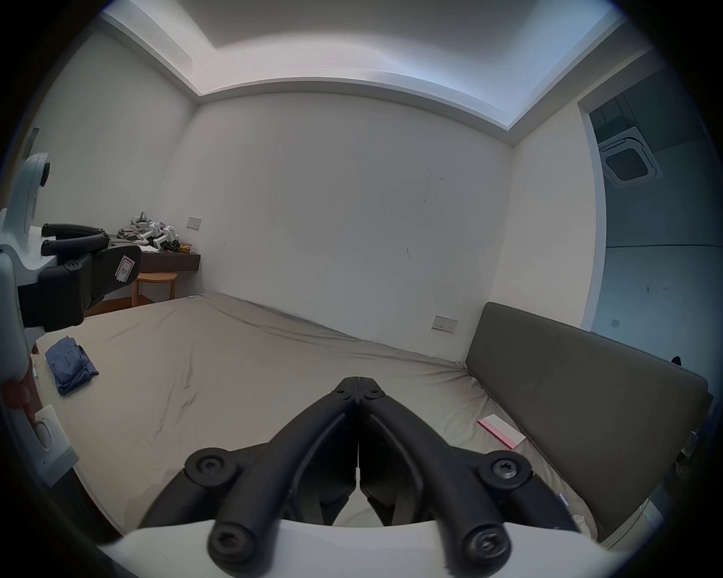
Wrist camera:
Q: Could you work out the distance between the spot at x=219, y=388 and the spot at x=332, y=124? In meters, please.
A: 1.801 m.
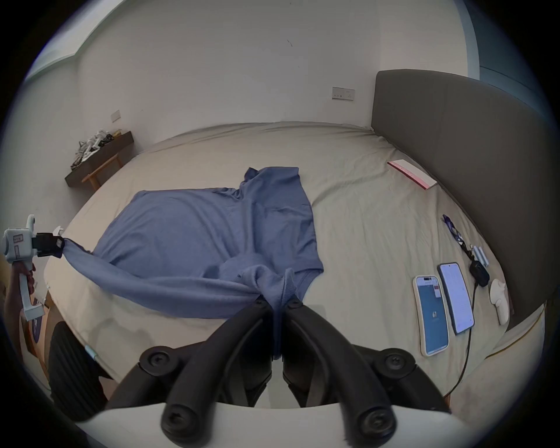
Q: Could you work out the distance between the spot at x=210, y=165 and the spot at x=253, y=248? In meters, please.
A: 0.479 m.
